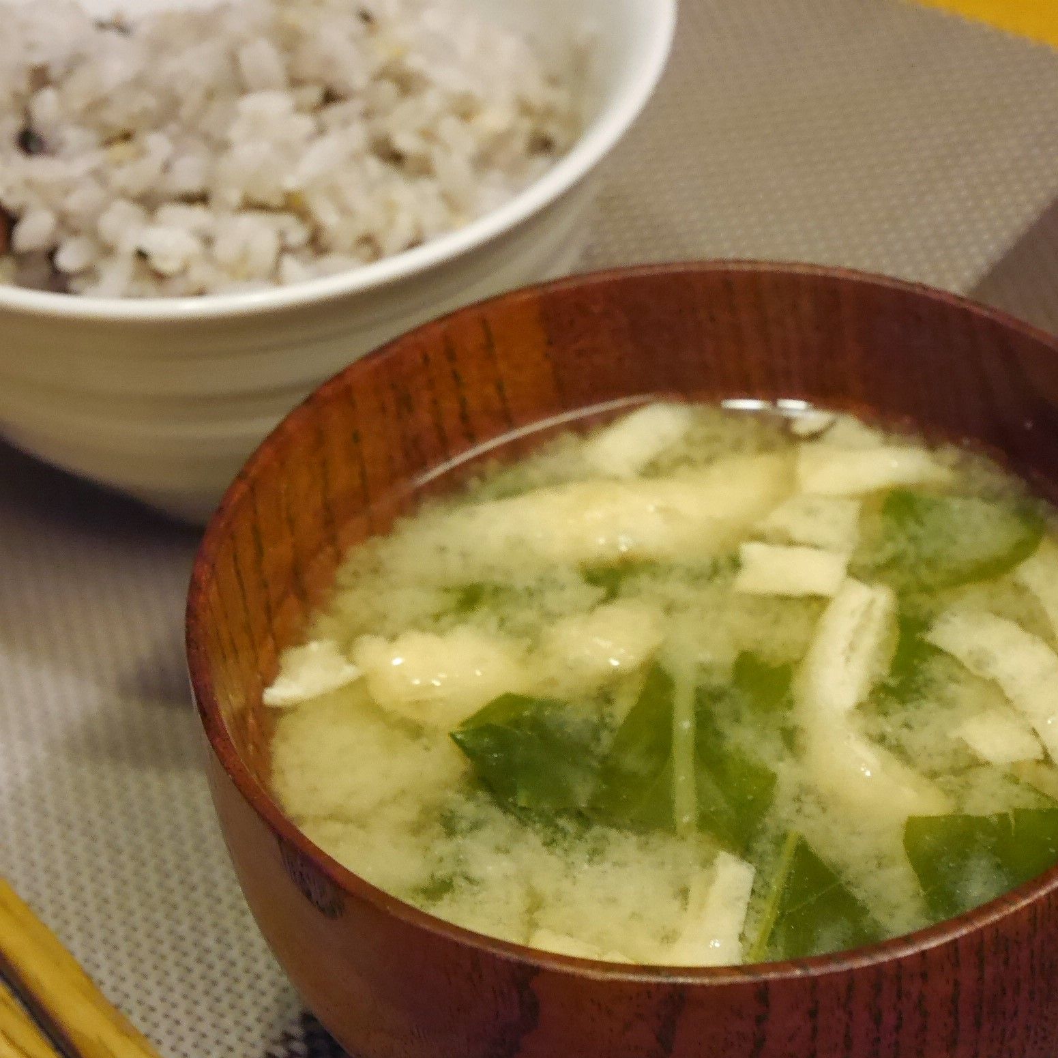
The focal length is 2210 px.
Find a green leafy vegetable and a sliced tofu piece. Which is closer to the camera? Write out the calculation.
Green leafy vegetable: pixel (623, 770), depth ~ 22.6 cm
Sliced tofu piece: pixel (595, 523), depth ~ 25.5 cm
Depths: 22.6 < 25.5
Closer to the camera: green leafy vegetable
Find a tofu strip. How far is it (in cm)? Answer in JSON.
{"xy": [1046, 704], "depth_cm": 22.9}
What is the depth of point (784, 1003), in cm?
18.7
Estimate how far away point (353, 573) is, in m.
0.25
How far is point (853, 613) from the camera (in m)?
0.24
